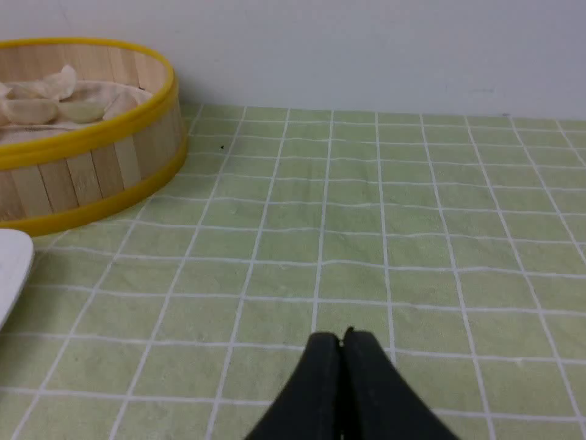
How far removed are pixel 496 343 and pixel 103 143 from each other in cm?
31.0

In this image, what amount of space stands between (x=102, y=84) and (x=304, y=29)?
0.22 m

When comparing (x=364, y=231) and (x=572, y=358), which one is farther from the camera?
(x=364, y=231)

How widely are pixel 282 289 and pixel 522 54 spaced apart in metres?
0.39

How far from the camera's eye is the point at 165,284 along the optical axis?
1.199 feet

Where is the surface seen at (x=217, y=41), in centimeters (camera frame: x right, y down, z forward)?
(-8.0, -18.9, 59.9)

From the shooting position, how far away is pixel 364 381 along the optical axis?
3.57 inches

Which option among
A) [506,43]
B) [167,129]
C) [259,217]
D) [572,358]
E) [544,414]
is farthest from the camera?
[506,43]

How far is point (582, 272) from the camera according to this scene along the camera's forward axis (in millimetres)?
359

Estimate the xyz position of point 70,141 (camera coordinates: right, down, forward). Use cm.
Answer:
(-15.9, -5.6, 41.0)

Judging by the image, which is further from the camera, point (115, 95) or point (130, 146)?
point (115, 95)

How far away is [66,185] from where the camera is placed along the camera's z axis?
0.42 m

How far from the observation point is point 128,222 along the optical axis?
0.43 meters

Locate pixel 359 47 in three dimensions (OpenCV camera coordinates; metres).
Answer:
(0.070, -0.181, 0.582)

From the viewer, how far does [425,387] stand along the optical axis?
281mm

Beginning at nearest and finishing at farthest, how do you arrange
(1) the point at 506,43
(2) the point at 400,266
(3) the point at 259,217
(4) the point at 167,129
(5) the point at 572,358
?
(5) the point at 572,358 < (2) the point at 400,266 < (3) the point at 259,217 < (4) the point at 167,129 < (1) the point at 506,43

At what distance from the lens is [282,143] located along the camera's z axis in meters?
0.54

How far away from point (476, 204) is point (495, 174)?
0.202 feet

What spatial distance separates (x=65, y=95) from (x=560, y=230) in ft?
1.52

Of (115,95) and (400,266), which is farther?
(115,95)

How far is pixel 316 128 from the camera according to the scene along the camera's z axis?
0.57 m

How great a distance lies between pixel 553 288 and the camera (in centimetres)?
34.5

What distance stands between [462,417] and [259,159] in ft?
1.03
